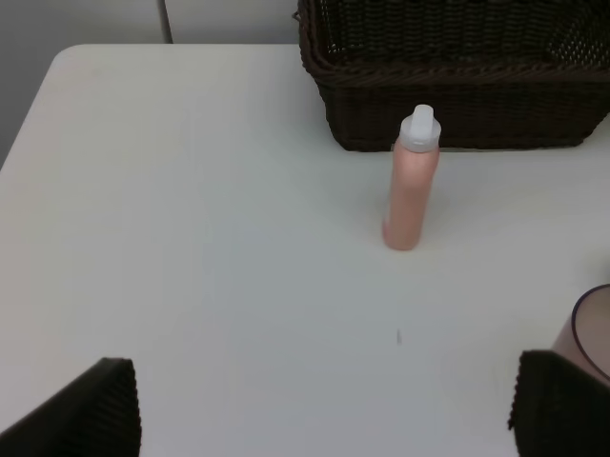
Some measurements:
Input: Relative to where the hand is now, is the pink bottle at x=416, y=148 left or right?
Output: Right, as far as I can tell.
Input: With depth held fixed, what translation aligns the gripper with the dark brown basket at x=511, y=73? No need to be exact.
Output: 16 cm right and 1 cm up, then it's aligned.
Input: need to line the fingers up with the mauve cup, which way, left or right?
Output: Right, judging by the image.
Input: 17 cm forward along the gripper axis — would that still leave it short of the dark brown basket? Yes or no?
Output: Yes.
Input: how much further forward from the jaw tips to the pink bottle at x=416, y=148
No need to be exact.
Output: Approximately 28 cm.
